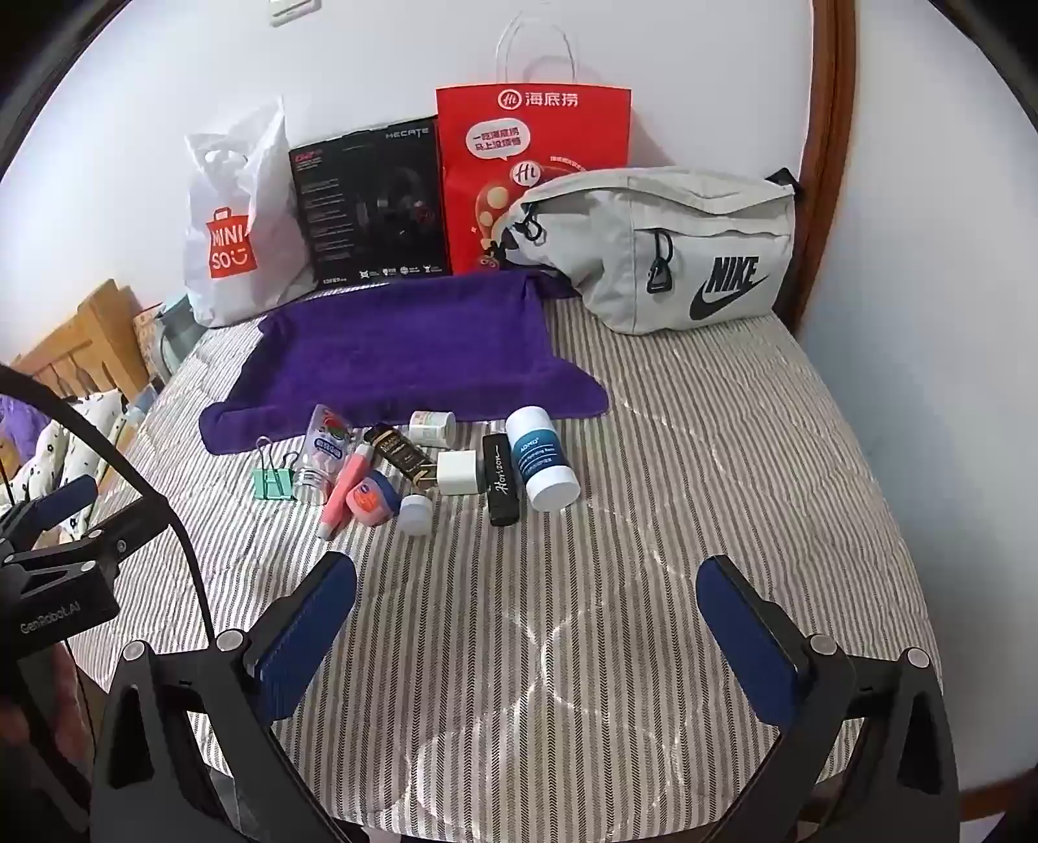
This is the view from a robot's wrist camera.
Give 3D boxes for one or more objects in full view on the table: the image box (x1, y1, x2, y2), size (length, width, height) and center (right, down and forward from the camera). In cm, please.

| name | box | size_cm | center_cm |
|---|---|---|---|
| white blue bottle | [505, 406, 581, 512] | [7.5, 3.4, 3.4] | [1.4, 3.1, 29.0] |
| clear plastic tube | [294, 404, 354, 506] | [7.4, 3.3, 3.5] | [-16.1, 2.7, 30.0] |

